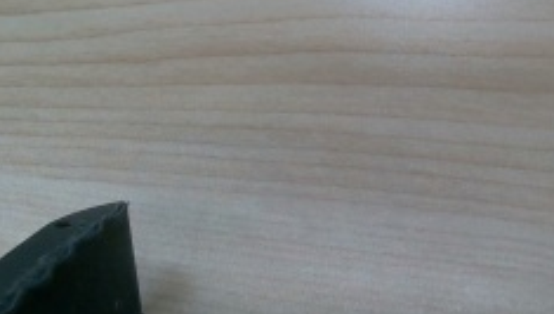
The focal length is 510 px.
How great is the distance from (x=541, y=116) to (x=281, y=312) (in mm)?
72

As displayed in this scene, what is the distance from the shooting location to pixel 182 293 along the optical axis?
0.100 metres

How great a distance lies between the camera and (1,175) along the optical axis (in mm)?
118

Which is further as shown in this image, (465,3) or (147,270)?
(465,3)

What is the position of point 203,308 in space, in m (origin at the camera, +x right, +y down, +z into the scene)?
(-0.014, 0.029, 0.098)

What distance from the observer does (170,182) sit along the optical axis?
11.3 centimetres

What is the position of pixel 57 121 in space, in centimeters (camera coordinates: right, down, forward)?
(-4.9, -0.8, 12.4)

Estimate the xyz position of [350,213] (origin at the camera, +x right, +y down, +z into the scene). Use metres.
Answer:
(0.015, 0.012, 0.104)

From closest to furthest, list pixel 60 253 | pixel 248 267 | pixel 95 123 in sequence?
pixel 60 253 < pixel 248 267 < pixel 95 123

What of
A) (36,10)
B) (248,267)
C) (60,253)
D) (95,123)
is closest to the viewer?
(60,253)

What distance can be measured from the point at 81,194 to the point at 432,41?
0.088 m

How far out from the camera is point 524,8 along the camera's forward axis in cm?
12.7

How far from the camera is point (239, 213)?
0.107m

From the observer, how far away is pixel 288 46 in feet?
0.421

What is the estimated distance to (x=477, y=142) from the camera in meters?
0.109

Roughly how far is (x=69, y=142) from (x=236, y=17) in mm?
50

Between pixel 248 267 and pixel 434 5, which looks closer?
pixel 248 267

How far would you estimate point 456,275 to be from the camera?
95 millimetres

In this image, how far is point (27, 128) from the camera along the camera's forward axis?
0.407ft

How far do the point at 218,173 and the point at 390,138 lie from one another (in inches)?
1.51

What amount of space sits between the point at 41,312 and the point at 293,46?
0.277 ft

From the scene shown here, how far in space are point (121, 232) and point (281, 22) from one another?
72mm

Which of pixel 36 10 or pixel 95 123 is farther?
pixel 36 10
